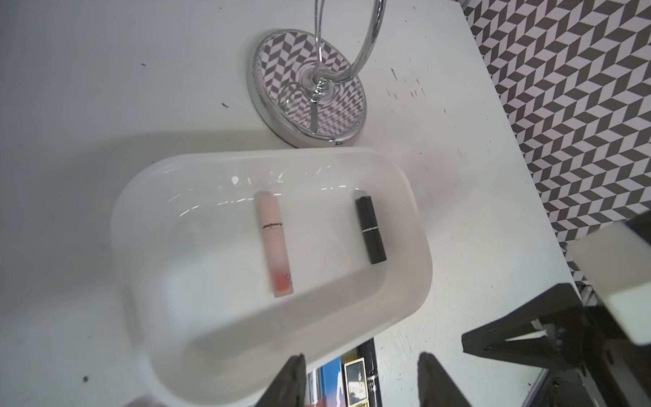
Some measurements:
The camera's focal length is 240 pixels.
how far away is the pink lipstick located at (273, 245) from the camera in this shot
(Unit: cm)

24 centimeters

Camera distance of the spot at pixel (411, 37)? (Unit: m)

0.47 meters

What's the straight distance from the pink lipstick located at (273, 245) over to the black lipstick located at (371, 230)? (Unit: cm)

12 centimeters

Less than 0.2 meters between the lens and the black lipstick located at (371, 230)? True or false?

False

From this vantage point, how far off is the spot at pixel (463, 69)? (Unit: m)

0.53 meters

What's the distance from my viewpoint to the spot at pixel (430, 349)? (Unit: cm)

29 centimeters

